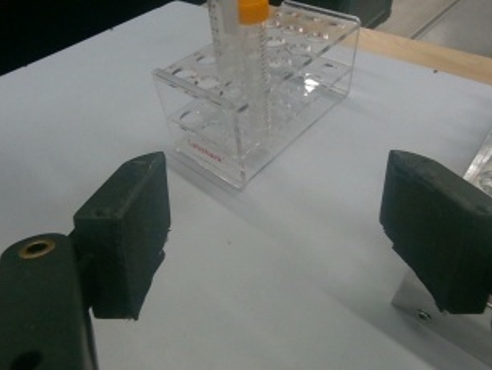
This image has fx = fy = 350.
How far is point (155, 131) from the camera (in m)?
0.32
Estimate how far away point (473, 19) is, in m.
2.01
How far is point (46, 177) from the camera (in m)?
0.28
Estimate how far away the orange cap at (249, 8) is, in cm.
19.3
